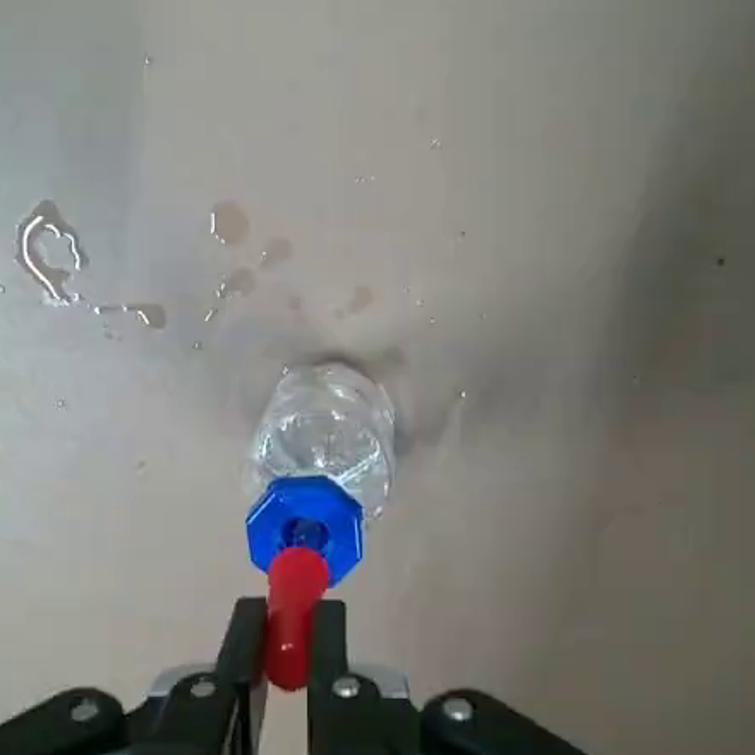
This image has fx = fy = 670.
the dropper bottle near (323, 434) horizontal offset from tool tip:
0.6 centimeters right
Hand cam up/down from the gripper axis for the dropper bottle near (323, 434):
up
gripper advance to level with the dropper bottle near (323, 434):
8.7 centimeters
